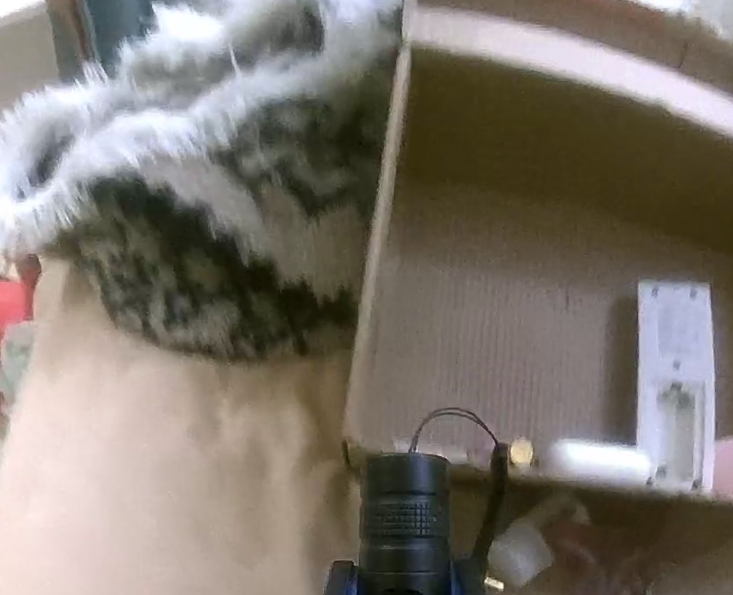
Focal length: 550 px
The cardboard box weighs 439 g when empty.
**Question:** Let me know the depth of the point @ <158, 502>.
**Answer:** 9.1 inches

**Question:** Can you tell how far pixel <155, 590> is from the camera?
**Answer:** 8.0 inches

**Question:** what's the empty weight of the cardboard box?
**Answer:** 439 g

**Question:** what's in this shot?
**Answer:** A wrist or gripper camera view of a cardboard box with a white remote-like device in it, next to a fluffy patterned fabric on a beige surface, with a black cylindrical part at the bottom edge.

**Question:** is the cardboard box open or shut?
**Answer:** The box is open.

